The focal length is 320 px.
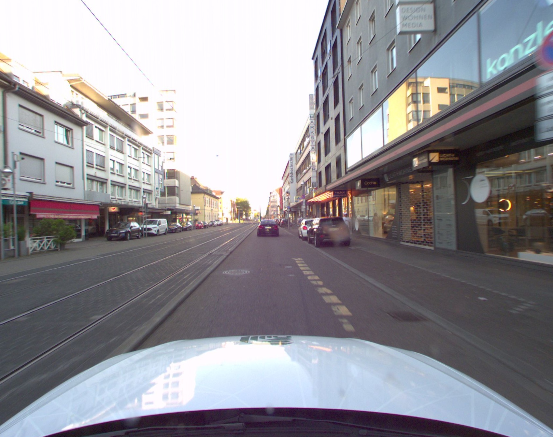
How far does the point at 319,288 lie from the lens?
22.7ft

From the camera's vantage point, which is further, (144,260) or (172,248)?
(172,248)

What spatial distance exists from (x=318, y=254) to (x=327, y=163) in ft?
64.4

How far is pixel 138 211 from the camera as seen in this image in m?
39.9

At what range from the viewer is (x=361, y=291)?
673 cm

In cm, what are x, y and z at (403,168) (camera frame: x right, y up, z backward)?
(533, 208, -1357)

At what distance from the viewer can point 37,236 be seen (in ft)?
61.8

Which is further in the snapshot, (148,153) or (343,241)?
(148,153)

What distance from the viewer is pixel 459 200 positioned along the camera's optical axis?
10.9m

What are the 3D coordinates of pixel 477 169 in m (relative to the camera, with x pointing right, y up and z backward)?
(6.89, 1.67, -11.20)

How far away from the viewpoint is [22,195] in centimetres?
1848

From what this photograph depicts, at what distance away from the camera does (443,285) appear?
687cm

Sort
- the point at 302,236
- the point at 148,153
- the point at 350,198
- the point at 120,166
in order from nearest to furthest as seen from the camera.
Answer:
1. the point at 302,236
2. the point at 350,198
3. the point at 120,166
4. the point at 148,153

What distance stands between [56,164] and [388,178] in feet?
81.3

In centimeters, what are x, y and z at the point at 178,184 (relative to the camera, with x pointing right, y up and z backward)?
(-1899, 655, -5998)

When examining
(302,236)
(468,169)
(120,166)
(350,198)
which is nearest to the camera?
(468,169)

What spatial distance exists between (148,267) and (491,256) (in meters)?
10.3

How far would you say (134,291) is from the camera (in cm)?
643

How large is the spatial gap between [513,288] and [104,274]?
971 cm

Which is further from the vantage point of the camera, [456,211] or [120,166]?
[120,166]

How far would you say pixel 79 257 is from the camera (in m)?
14.8

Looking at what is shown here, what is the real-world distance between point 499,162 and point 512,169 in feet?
8.72

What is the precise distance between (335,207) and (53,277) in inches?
1013
